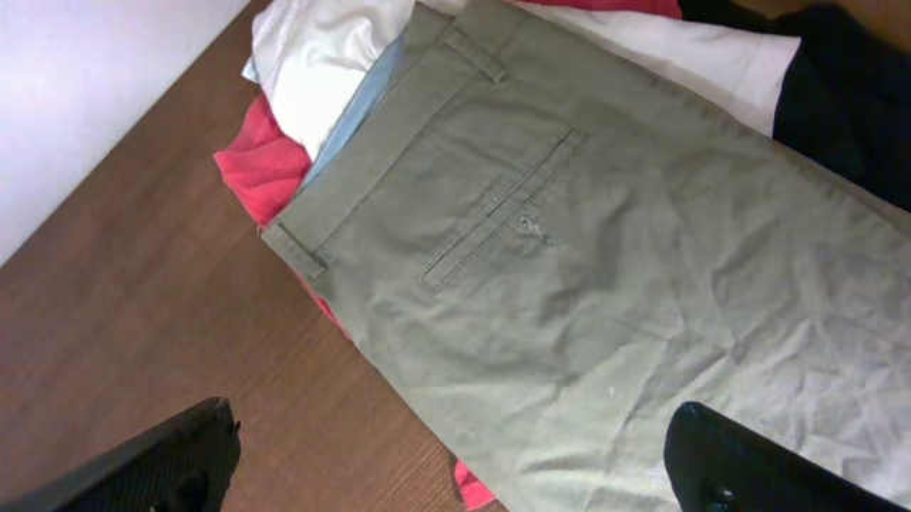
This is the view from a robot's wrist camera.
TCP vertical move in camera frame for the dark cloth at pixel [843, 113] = Up.
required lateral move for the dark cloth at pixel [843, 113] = Right.
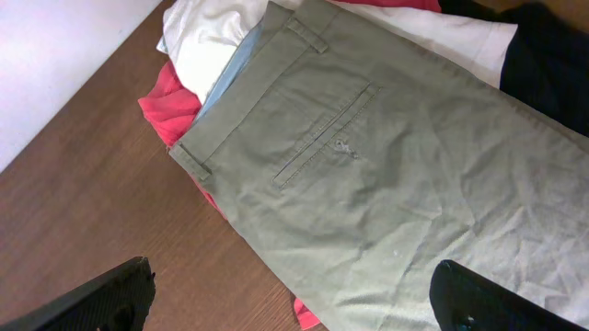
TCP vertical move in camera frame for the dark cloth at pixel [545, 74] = Up.
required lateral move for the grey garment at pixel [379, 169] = Right.
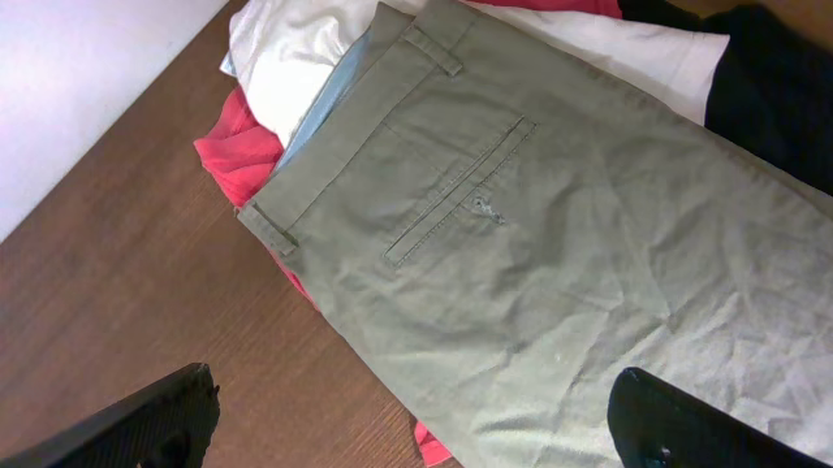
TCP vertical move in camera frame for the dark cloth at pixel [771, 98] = Up.
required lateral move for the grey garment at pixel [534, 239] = Right.
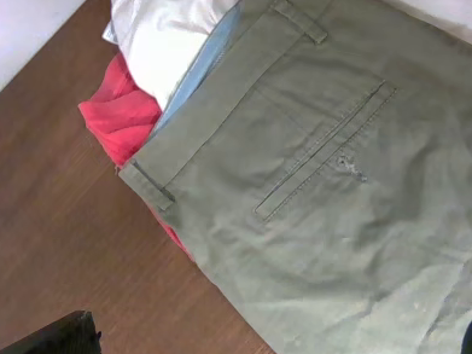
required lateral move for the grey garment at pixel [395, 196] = Right.
